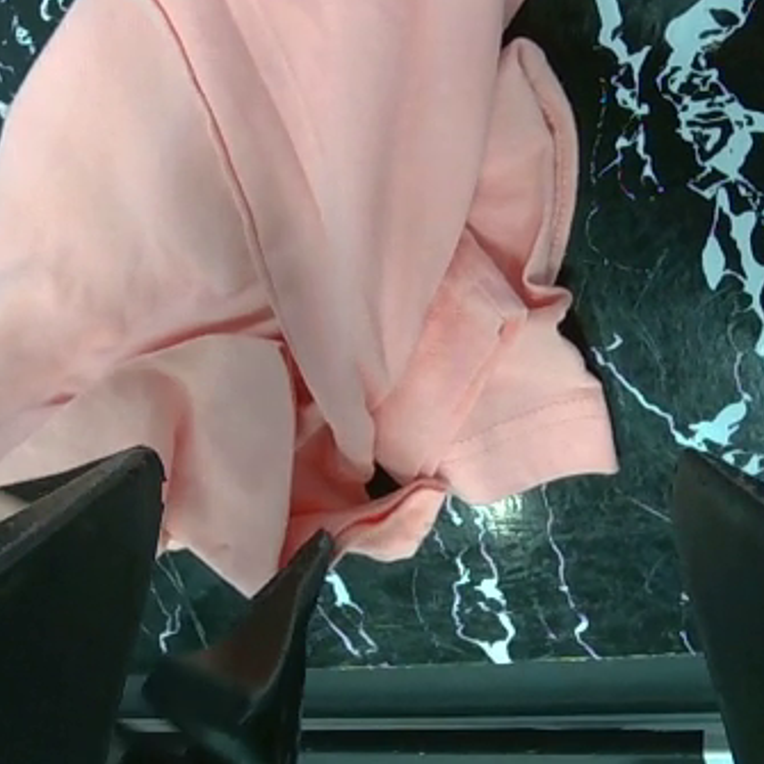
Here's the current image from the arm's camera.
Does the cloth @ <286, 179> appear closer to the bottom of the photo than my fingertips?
No.
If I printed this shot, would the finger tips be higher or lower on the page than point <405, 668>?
Higher.
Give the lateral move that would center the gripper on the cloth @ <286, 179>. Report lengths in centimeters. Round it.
4 cm left.
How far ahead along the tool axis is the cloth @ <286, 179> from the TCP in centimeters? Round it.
13 cm.
